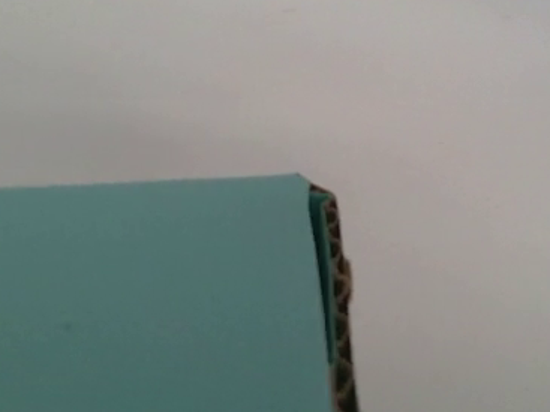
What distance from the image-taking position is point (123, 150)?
0.281 meters

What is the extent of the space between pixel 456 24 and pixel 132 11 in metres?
0.192

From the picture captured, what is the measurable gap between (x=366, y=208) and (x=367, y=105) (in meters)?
0.066

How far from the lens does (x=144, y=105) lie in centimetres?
29.6

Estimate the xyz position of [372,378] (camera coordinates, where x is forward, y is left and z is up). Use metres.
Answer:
(0.237, -0.040, -0.072)

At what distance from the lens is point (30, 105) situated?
28.8 centimetres

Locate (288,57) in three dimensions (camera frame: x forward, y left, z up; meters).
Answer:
(0.327, -0.008, 0.081)

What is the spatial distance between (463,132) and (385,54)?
6.5cm

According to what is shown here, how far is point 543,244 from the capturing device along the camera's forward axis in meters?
0.284

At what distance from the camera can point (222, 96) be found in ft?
1.004

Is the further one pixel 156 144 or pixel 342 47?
pixel 342 47

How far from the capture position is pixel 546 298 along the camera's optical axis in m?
0.268

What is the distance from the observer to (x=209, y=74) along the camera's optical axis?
0.313 metres

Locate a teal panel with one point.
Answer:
(74,376)

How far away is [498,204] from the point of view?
29.3 centimetres

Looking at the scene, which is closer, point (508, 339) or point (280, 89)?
point (508, 339)

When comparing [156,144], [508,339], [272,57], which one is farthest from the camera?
[272,57]

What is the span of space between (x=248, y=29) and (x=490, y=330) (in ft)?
0.676
